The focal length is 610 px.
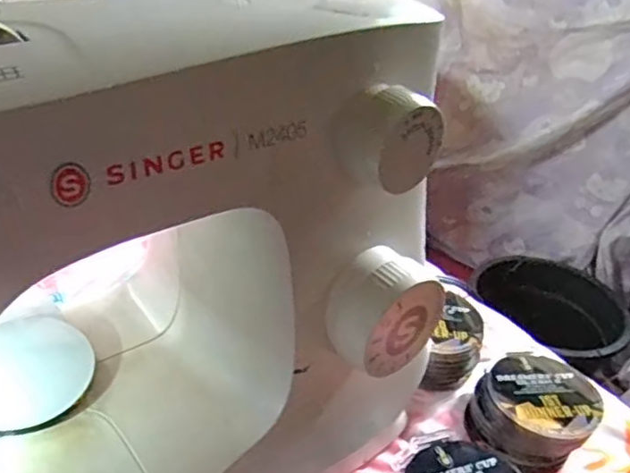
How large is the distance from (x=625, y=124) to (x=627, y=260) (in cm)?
29.7

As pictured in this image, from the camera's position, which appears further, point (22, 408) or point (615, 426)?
point (615, 426)

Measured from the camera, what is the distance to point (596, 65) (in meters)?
1.372

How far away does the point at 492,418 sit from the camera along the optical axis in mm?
420

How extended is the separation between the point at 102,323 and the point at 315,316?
0.139 metres

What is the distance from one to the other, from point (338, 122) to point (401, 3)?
0.102 meters

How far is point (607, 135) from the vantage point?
1414 millimetres

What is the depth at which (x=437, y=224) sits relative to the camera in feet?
5.635

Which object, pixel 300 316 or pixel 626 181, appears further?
pixel 626 181

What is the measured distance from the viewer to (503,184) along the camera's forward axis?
1556mm

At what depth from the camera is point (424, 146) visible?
0.966 feet

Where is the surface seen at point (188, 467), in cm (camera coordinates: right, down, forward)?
(-6.4, 11.6, 29.8)

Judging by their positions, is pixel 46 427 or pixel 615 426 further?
pixel 615 426

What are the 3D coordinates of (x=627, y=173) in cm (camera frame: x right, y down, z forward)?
(68.6, -13.5, 139.7)

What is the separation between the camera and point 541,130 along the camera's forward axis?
147.0 cm

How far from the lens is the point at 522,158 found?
1513 millimetres

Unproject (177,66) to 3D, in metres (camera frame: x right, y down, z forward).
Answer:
(-0.052, -0.063, 0.230)

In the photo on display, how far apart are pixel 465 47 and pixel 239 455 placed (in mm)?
1376

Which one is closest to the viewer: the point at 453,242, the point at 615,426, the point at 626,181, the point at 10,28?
the point at 10,28

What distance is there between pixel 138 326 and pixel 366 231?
0.151m

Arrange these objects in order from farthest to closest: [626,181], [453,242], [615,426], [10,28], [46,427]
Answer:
1. [453,242]
2. [626,181]
3. [615,426]
4. [46,427]
5. [10,28]

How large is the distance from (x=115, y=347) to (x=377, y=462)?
189mm

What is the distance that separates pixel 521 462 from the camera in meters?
0.414
